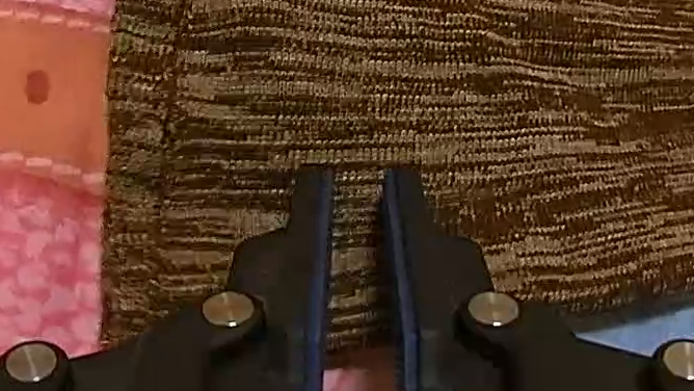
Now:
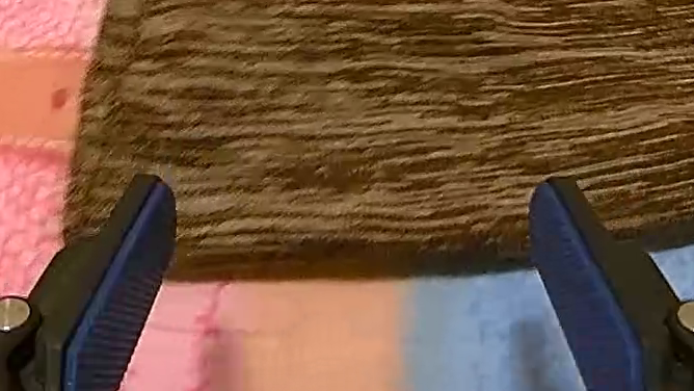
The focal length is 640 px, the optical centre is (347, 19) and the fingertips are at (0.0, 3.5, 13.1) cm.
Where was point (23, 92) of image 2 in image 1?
out of view
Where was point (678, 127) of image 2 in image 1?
out of view
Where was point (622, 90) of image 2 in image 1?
out of view
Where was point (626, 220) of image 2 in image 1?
out of view
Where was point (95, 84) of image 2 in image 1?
[134, 85]
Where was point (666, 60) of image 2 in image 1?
out of view
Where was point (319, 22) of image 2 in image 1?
[434, 11]
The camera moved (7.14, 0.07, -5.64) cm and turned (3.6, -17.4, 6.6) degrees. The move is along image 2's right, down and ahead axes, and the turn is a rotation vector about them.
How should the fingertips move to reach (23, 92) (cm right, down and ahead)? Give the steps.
Match in image 1: out of view, so can't triangulate
Depth: about 19.1 cm
Right of the camera: about -10.7 cm
Down from the camera: about 2.4 cm
From the fingertips = (right, down, depth) - fingertips = (-10.7, 2.4, 19.1) - (0.0, 3.5, 13.1) = (-10.7, -1.1, 6.0) cm
Between the fingers? no
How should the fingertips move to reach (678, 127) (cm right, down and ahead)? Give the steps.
Match in image 1: out of view, so can't triangulate
Depth: about 15.8 cm
Right of the camera: about 9.2 cm
Down from the camera: about 3.0 cm
From the fingertips = (right, down, depth) - fingertips = (9.2, 3.0, 15.8) - (0.0, 3.5, 13.1) = (9.2, -0.5, 2.7) cm
Between the fingers? no
